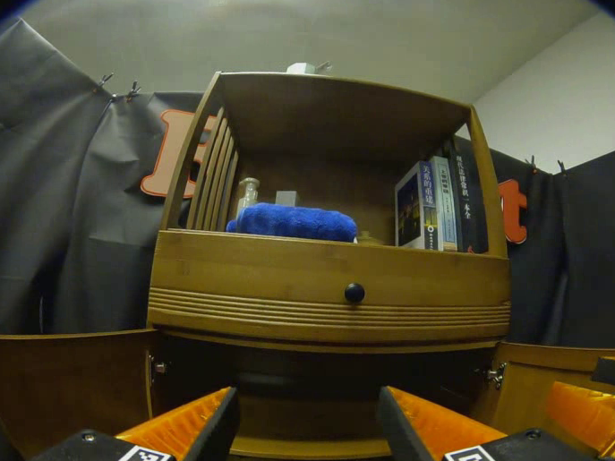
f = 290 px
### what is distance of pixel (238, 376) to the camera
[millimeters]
Approx. 589 millimeters

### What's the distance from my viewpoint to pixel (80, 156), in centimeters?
Approx. 60.3 centimeters

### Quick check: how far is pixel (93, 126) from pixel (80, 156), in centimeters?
Approx. 14.3 centimeters

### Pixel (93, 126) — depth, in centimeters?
Approx. 65.8 centimeters

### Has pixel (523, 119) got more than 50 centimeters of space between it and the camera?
Yes

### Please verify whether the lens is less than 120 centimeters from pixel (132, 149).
Yes

